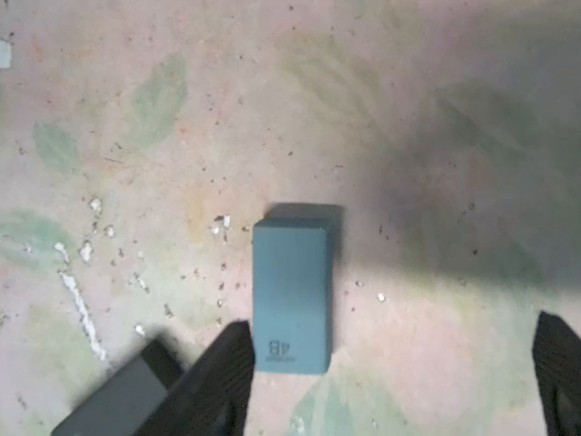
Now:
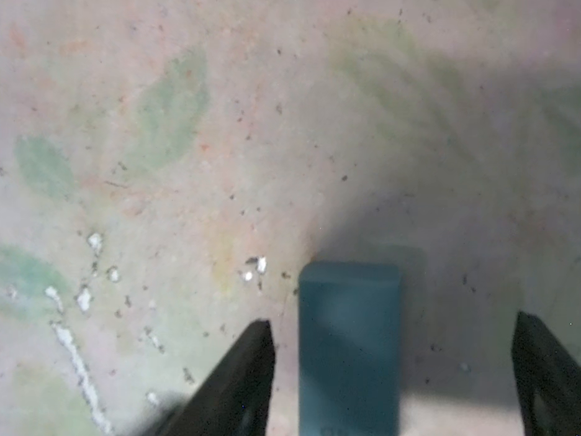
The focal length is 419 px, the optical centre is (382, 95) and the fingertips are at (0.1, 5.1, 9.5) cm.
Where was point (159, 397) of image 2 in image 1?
[145, 329]
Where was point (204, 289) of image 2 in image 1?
[181, 241]
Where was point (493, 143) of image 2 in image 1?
[401, 126]
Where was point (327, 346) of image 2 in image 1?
[275, 283]
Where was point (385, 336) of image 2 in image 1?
[320, 275]
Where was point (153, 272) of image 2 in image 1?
[141, 229]
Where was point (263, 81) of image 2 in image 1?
[229, 79]
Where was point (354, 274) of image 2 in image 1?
[296, 226]
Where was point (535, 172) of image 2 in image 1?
[432, 147]
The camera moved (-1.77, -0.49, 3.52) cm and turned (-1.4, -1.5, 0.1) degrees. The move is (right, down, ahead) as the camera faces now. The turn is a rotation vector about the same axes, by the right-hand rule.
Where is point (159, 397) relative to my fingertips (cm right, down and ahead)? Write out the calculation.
Same point in image 1: (145, 329)
Lens distortion: small
With the camera's turn undone = (145, 329) rotated by (1.4, 1.5, -0.1) degrees = (163, 313)
Shift in y = 313 − 397 = -84 px
Pixels from centre = 313 − 95 = 218 px
Depth = (focal length × move down − pixels from centre × move ahead) ÷ shift = (419 × (-0.49) − 218 × 3.52) ÷ (-84) = (-205.31 − 767.36) ÷ (-84) = -972.67 ÷ (-84) = 11.6 cm
Right of the camera ≈ -6.2 cm
Down from the camera ≈ 7.8 cm
Offset = (right, down, depth) − fingertips = (-6.2, 7.8, 11.6) − (0.1, 5.1, 9.5) = (-6.3, 2.7, 2.1) cm
Between the fingers? no
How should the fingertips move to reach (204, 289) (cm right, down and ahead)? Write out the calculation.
Same point in image 1: (181, 241)
Lens distortion: small
With the camera's turn undone = (181, 241) rotated by (1.4, 1.5, -0.1) degrees = (196, 228)
Shift in y = 228 − 289 = -61 px
Pixels from centre = 228 − 95 = 133 px
Depth = (focal length × move down − pixels from centre × move ahead) ÷ shift = (419 × (-0.49) − 133 × 3.52) ÷ (-61) = (-205.31 − 468.16) ÷ (-61) = -673.47 ÷ (-61) = 11.0 cm
Right of the camera ≈ -4.7 cm
Down from the camera ≈ 4.7 cm
Offset = (right, down, depth) − fingertips = (-4.7, 4.7, 11.0) − (0.1, 5.1, 9.5) = (-4.8, -0.4, 1.5) cm
Between the fingers? maybe
